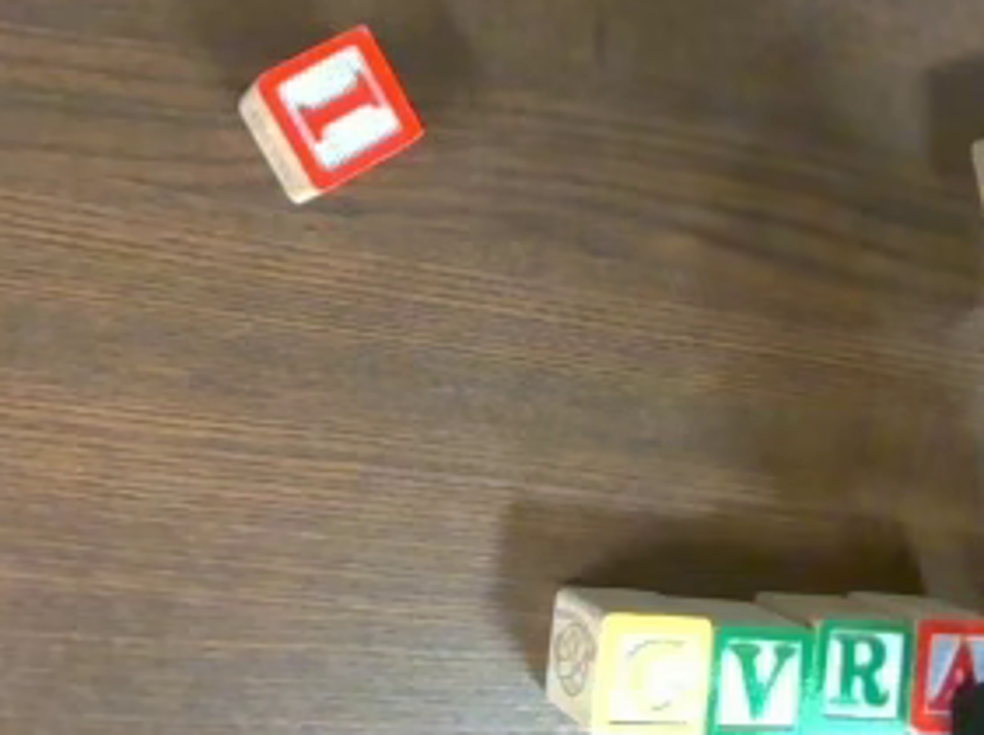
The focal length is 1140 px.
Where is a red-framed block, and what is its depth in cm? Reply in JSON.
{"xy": [330, 117], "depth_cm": 26.4}
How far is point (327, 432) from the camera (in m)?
0.29
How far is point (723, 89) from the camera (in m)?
0.33
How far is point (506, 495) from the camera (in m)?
0.30
